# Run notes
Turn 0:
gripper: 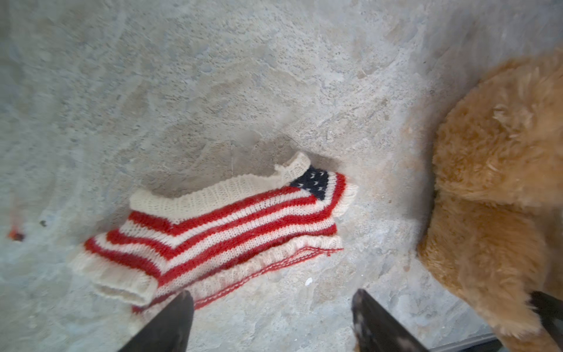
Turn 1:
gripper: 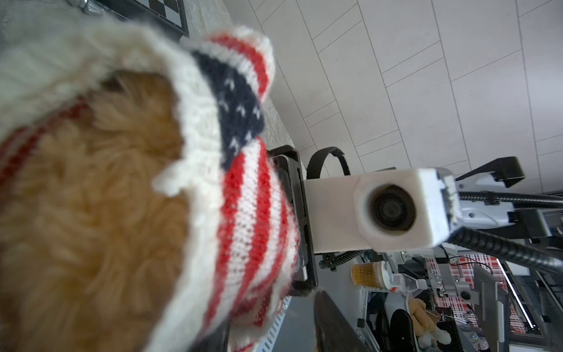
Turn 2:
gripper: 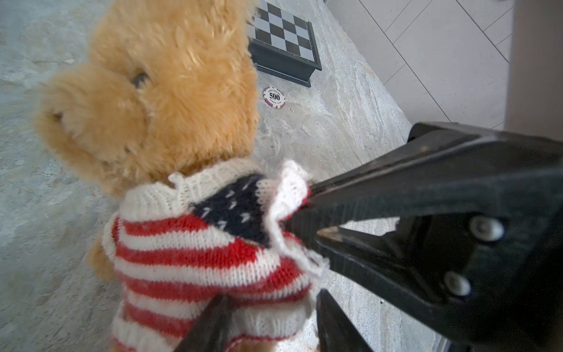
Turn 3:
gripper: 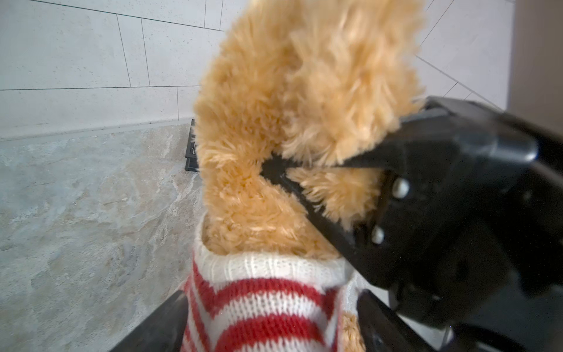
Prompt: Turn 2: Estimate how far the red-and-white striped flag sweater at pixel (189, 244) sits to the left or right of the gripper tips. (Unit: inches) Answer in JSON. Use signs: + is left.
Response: {"left_in": 1.4}

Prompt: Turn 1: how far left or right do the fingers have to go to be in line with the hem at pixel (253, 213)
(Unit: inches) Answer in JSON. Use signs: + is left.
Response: {"left_in": 0.2}

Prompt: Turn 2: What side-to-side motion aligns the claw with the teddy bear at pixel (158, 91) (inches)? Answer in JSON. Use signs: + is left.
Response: {"left_in": 2.0}

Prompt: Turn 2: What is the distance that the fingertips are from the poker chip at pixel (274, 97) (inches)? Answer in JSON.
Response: {"estimate_in": 12.1}

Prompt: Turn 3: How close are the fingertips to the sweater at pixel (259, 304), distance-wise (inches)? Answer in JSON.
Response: {"estimate_in": 0.9}

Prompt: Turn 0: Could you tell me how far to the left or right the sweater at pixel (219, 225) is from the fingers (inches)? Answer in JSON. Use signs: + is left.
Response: {"left_in": 1.5}

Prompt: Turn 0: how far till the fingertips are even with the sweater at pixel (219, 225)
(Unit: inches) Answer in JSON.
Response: {"estimate_in": 2.5}

